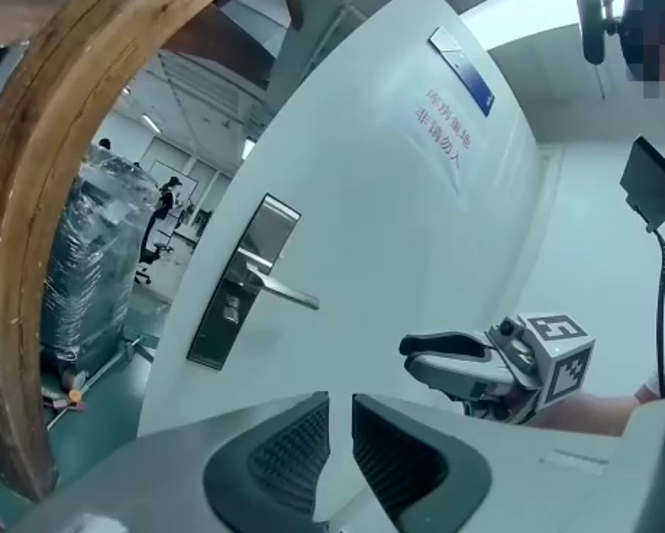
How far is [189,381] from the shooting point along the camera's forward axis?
0.340 metres

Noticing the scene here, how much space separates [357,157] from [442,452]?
428 millimetres

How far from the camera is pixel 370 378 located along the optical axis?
0.486m

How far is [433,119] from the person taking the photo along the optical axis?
0.431 metres

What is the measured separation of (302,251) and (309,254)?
0.014 metres

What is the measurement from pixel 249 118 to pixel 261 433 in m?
3.099

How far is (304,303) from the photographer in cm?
34.2

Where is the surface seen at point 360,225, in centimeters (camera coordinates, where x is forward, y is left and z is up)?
(41.2, -5.2, 7.9)

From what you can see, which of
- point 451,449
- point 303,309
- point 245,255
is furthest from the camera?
point 303,309

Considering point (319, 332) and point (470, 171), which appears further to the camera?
point (470, 171)

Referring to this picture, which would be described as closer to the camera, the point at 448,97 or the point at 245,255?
the point at 245,255

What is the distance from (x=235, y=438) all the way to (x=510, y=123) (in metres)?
0.962

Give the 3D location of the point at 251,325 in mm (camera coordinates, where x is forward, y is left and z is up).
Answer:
(371, 147, -104)

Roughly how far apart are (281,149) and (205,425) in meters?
0.377

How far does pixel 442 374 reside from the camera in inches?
6.39

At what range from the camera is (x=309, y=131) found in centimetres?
35.1

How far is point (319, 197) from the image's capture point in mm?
378

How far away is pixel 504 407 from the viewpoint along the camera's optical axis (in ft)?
0.509

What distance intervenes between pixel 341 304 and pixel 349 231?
5.70 inches

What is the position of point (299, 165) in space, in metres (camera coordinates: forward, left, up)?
(0.356, 0.056, 0.171)

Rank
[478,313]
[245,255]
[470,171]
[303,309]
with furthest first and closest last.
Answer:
[478,313]
[470,171]
[303,309]
[245,255]

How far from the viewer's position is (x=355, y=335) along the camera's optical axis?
0.451 m
